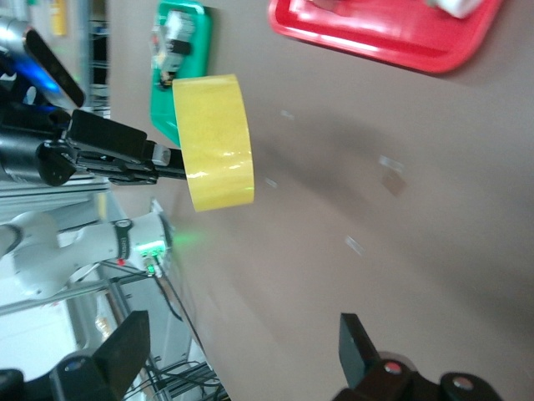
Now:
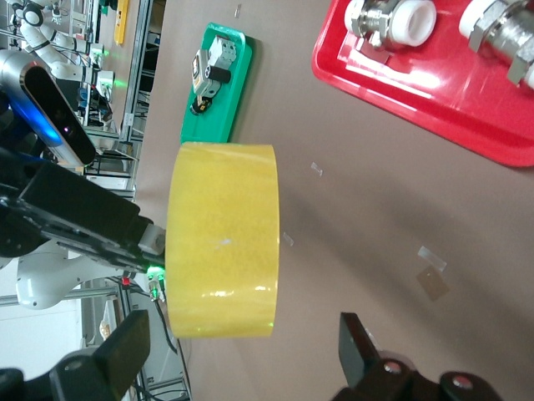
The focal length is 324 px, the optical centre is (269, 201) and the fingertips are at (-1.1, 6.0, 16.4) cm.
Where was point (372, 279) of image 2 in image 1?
[347, 195]
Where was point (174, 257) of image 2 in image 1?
[188, 156]
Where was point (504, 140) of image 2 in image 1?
[426, 54]
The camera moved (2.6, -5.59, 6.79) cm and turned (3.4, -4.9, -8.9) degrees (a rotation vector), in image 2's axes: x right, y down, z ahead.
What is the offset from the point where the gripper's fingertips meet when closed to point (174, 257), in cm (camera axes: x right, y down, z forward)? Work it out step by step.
Same point in image 1: (188, 156)
Lens distortion: small
Corrected for the turn = (188, 156) rotated by (-3.4, 4.9, 8.9) degrees = (223, 166)
Disparity in y = 166 - 257 = -91 px
Pixels from centre = 166 - 201 = -35 px
Depth = (focal length × move down - pixels from centre × move ahead) / disparity = (324 × (-5.59) - (-35) × 6.79) / (-91) = (-1811.16 - (-237.65)) / (-91) = -1573.51 / (-91) = 17.3 cm
Right of the camera = (x - centre x) × depth / focal length = (174 - 269) × 17.3 / 324 = -5.1 cm
Down from the camera = (y - centre y) × depth / focal length = (257 - 201) × 17.3 / 324 = 3.0 cm
From the fingertips = (right, down, depth) - fingertips = (-5.1, 3.0, 17.3) - (-1.1, 6.0, 16.4) = (-4.0, -3.0, 0.9) cm
Between the fingers? no
